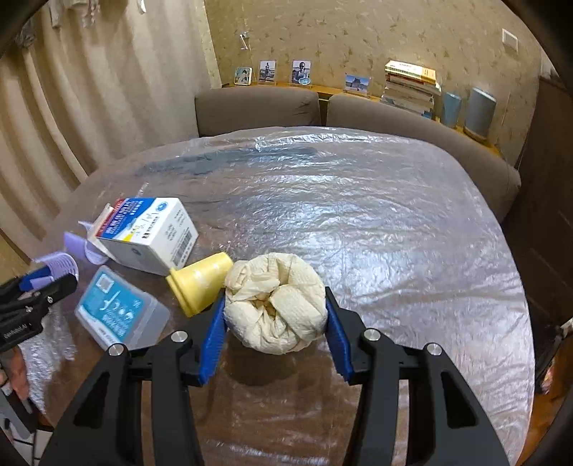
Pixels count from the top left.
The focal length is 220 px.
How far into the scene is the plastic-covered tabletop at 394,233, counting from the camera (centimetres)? 16.9 centimetres
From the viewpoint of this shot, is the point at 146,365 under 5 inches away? yes
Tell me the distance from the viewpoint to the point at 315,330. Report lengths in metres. 0.098 metres
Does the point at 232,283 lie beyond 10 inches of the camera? no
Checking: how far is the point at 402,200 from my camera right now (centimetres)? 19.1 centimetres
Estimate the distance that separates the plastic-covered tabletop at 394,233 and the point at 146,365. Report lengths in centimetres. 19.0 centimetres
